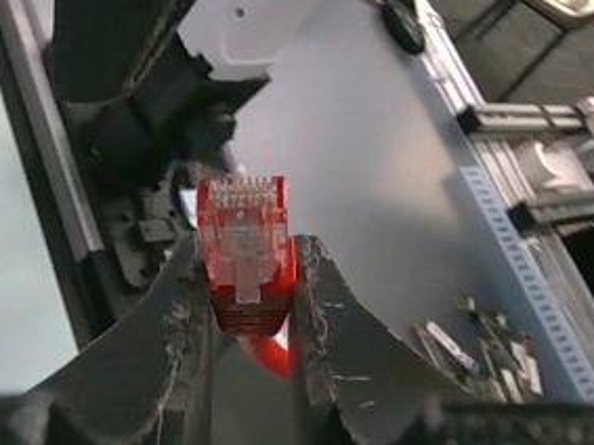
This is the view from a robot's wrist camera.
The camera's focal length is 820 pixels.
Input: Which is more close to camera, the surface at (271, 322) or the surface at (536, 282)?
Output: The nearer one is the surface at (271, 322).
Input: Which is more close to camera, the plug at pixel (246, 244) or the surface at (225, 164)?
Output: The nearer one is the plug at pixel (246, 244).
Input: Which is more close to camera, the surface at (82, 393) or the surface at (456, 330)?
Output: The nearer one is the surface at (82, 393).
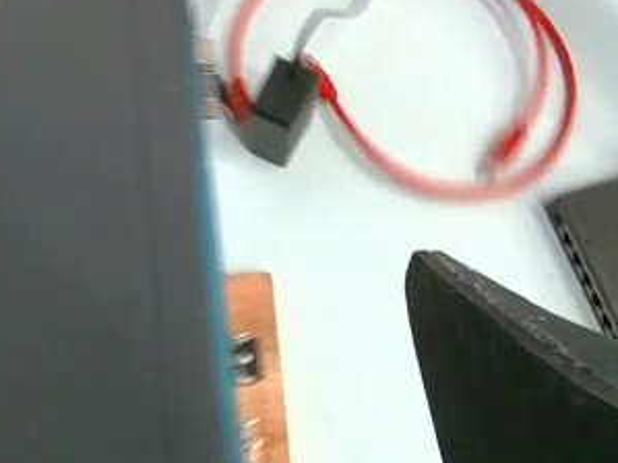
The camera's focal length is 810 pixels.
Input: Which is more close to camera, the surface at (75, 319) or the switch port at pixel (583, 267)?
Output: The nearer one is the surface at (75, 319).
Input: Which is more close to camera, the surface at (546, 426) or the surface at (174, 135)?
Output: The nearer one is the surface at (546, 426).
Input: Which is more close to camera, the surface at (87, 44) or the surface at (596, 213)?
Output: The nearer one is the surface at (87, 44).
